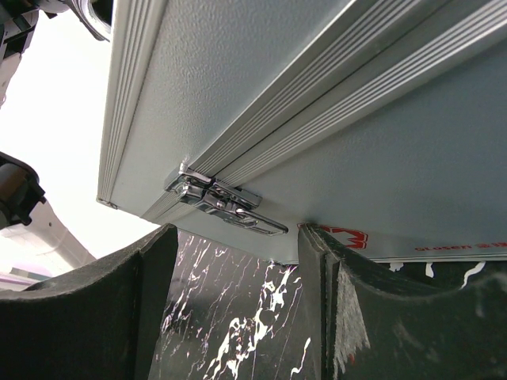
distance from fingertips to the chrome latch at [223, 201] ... 0.02 metres
